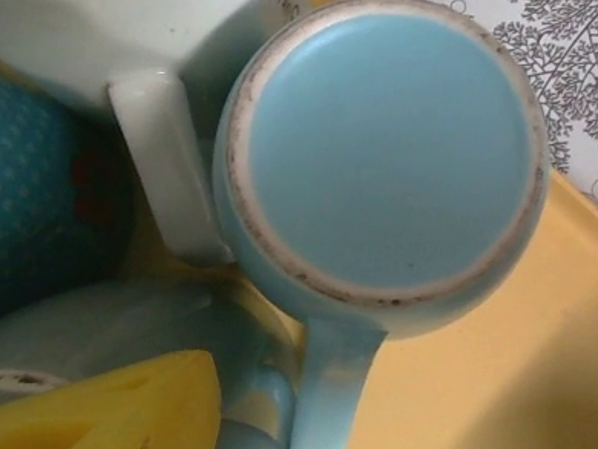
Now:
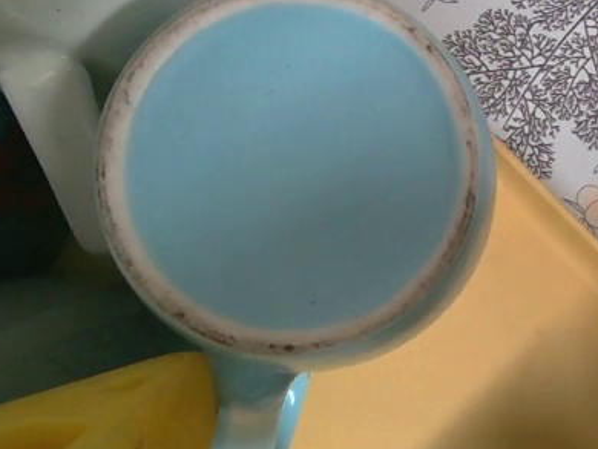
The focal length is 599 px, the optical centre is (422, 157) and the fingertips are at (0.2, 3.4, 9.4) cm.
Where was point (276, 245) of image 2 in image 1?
[378, 218]
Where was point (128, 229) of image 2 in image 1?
[255, 205]
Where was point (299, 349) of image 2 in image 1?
[404, 303]
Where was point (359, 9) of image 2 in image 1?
[440, 20]
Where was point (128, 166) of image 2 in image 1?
[252, 152]
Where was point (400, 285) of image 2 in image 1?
[484, 248]
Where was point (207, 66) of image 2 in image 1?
[316, 68]
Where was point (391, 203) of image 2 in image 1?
[473, 180]
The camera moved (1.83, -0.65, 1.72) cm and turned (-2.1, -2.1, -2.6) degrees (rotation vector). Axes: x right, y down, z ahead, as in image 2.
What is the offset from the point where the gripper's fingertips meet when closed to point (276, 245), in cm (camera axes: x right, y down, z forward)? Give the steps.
Same point in image 1: (378, 218)
Lens distortion: small
Corrected for the turn = (378, 218) rotated by (2.1, 2.1, 2.6) degrees = (398, 194)
Shift in x = 398 − 276 = 122 px
Pixels from centre = 398 − 422 = -24 px
Depth = (focal length × move right − pixels from centre × move ahead) / shift = (599 × 1.83 − (-24) × 1.72) / 122 = (1096.17 − (-41.28)) / 122 = 1137.45 / 122 = 9.3 cm
Right of the camera = (x − centre x) × depth / focal length = (276 − 422) × 9.3 / 599 = -2.3 cm
Down from the camera = (y − centre y) × depth / focal length = (245 − 157) × 9.3 / 599 = 1.4 cm
Offset = (right, down, depth) − fingertips = (-2.3, 1.4, 9.3) − (0.2, 3.4, 9.4) = (-2.5, -2.0, -0.1) cm
Would the fingertips close on that exact spot? no
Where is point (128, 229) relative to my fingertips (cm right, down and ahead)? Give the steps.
Same point in image 1: (255, 205)
Lens distortion: small
Corrected for the turn = (255, 205) rotated by (2.1, 2.1, 2.6) degrees = (277, 176)
Shift in x = 277 − 128 = 149 px
Pixels from centre = 277 − 422 = -145 px
Depth = (focal length × move right − pixels from centre × move ahead) / shift = (599 × 1.83 − (-145) × 1.72) / 149 = (1096.17 − (-249.4)) / 149 = 1345.57 / 149 = 9.0 cm
Right of the camera = (x − centre x) × depth / focal length = (128 − 422) × 9.0 / 599 = -4.4 cm
Down from the camera = (y − centre y) × depth / focal length = (229 − 157) × 9.0 / 599 = 1.1 cm
Offset = (right, down, depth) − fingertips = (-4.4, 1.1, 9.0) − (0.2, 3.4, 9.4) = (-4.6, -2.3, -0.4) cm
Would the fingertips close on that exact spot? no
